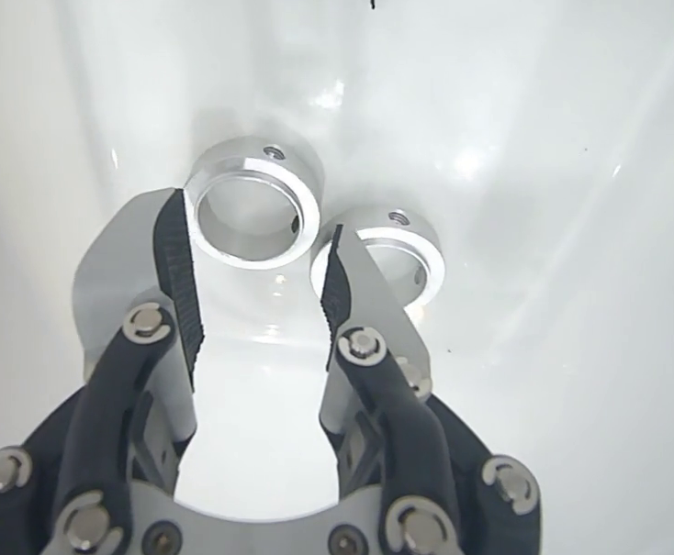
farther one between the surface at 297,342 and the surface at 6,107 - the surface at 297,342
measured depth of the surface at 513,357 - 22.9 cm
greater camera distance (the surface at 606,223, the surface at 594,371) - the surface at 594,371
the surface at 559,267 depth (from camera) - 18.7 cm
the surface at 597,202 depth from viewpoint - 16.6 cm
